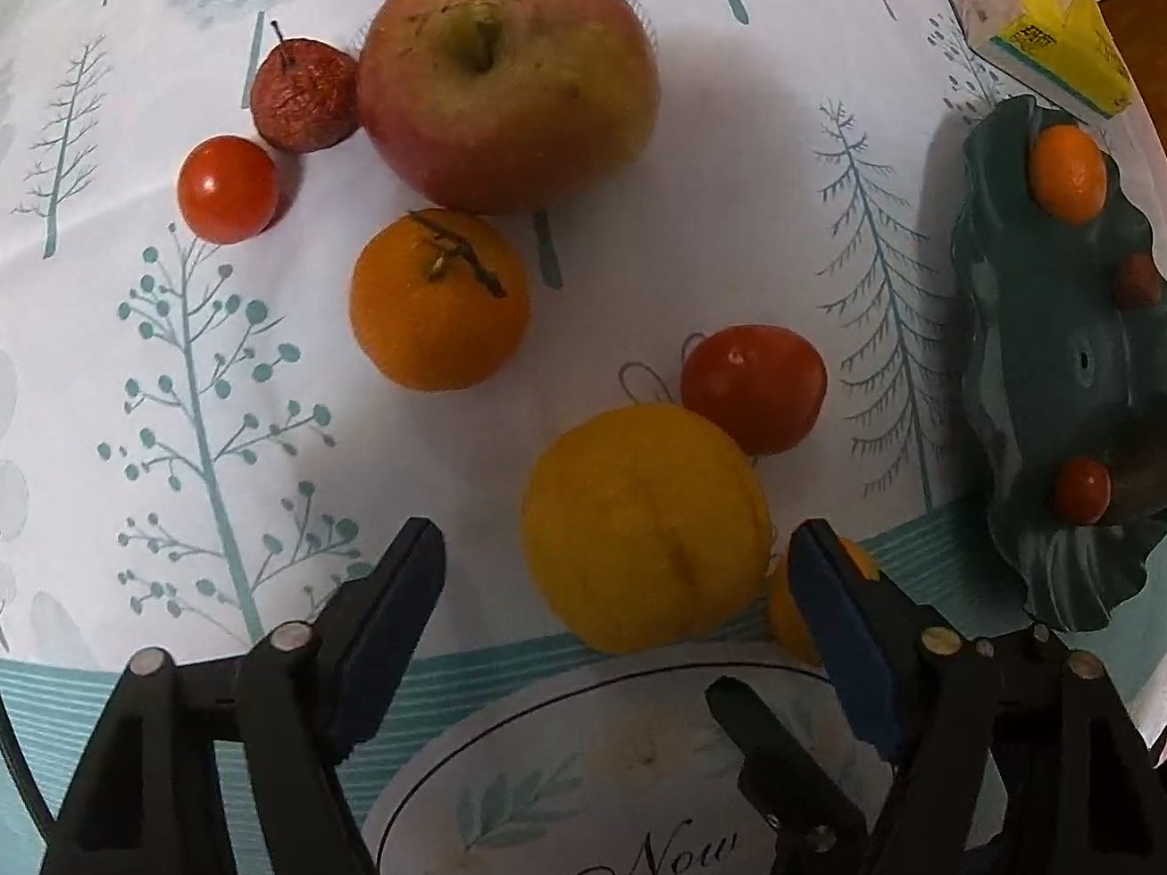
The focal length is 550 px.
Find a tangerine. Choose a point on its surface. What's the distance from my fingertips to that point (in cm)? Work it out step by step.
Where the fingertips would meet: pixel (609, 528), depth: about 13.1 cm
Tangerine: pixel (437, 300), depth: about 10.1 cm
Ahead = object depth - fingertip depth = 10.1 - 13.1 = -3.0 cm
Right of the fingertips: about -3.3 cm
Down from the fingertips: about -5.1 cm
Total distance = sqrt(ahead^2 + right^2 + down^2) = sqrt((-3.0)^2 + (-3.3)^2 + (-5.1)^2) = 6.8 cm
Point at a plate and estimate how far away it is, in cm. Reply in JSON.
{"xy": [1060, 361], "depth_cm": 18.0}
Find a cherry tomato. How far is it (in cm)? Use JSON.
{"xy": [226, 189], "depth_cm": 10.0}
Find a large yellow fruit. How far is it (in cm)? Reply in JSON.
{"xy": [645, 525], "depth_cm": 8.9}
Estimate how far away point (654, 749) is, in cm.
13.4
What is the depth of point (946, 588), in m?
0.163
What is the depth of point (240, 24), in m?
0.122
